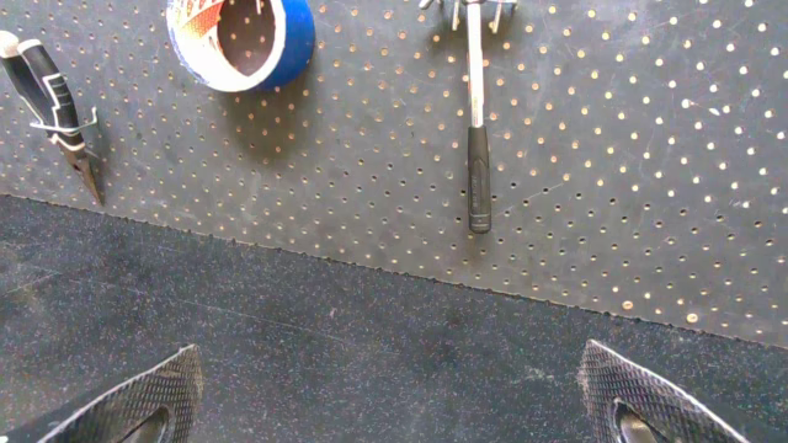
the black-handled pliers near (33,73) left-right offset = 30 cm left.
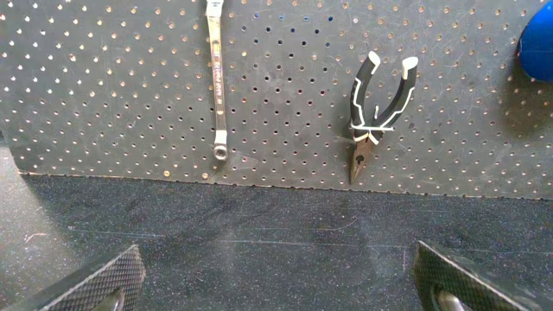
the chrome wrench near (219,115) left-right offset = 8 cm left.
